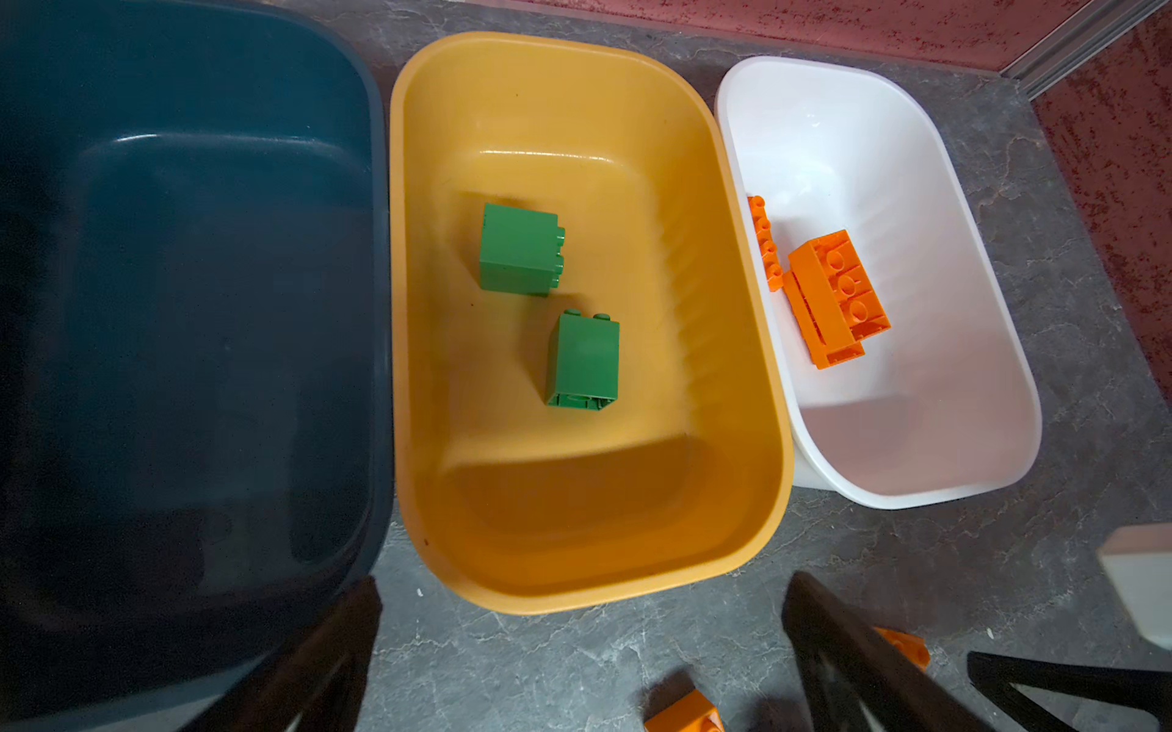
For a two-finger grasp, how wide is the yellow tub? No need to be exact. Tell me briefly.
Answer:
It measures about 163 millimetres.
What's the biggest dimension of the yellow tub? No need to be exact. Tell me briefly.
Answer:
245 millimetres end to end.
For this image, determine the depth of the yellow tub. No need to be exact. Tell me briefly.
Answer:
Its depth is about 213 millimetres.
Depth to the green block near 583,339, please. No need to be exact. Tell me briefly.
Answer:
The green block near 583,339 sits about 206 millimetres away.
